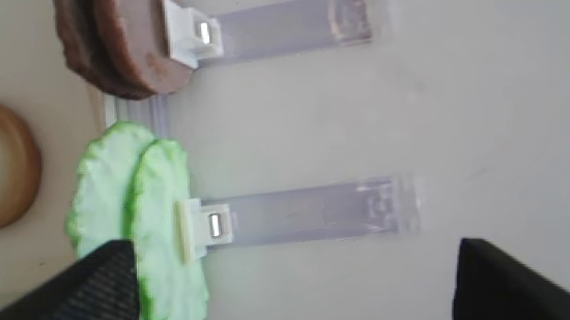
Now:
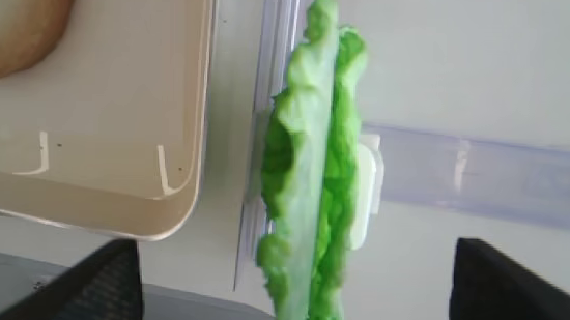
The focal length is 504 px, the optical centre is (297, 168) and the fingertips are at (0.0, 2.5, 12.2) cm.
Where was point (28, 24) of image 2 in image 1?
[13, 189]
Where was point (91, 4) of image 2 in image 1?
[51, 172]
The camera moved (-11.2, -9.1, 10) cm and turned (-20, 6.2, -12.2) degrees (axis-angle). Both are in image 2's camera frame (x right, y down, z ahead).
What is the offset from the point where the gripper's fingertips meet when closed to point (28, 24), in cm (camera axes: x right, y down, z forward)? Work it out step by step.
Same point in image 1: (13, 189)
Lens distortion: small
Without the rotation = (13, 189) rotated by (20, -6.2, 12.2) degrees = (-66, -75)
Shift in y = -75 − 24 = -99 px
Pixels from centre = -75 − 168 = -243 px
Depth = (focal length × move down − pixels from centre × move ahead) / shift = (504 × (-9.1) − (-243) × 10) / (-99) = (-4586.4 − (-2430)) / (-99) = -2156.4 / (-99) = 21.8 cm
Right of the camera = (x − centre x) × depth / focal length = (28 − 297) × 21.8 / 504 = -11.6 cm
Down from the camera = (y − centre y) × depth / focal length = (24 − 168) × 21.8 / 504 = -6.2 cm
From the fingertips = (right, down, depth) − fingertips = (-11.6, -6.2, 21.8) − (0.0, 2.5, 12.2) = (-11.6, -8.7, 9.6) cm
If I closed now, would that point be between the fingertips? no
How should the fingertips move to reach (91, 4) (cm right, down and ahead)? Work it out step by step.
Same point in image 1: (51, 172)
Lens distortion: small
Without the rotation = (51, 172) rotated by (20, -6.2, 12.2) degrees = (-19, -84)
Shift in x = -19 − 91 = -110 px
Pixels from centre = -19 − 297 = -316 px
Depth = (focal length × move right − pixels from centre × move ahead) / shift = (504 × (-11.2) − (-316) × 10) / (-110) = (-5644.8 − (-3160)) / (-110) = -2484.8 / (-110) = 22.6 cm
Right of the camera ≈ -9.1 cm
Down from the camera ≈ -7.2 cm
From the fingertips = (right, down, depth) − fingertips = (-9.1, -7.2, 22.6) − (0.0, 2.5, 12.2) = (-9.1, -9.7, 10.4) cm
If I closed now, would that point be between the fingertips? no
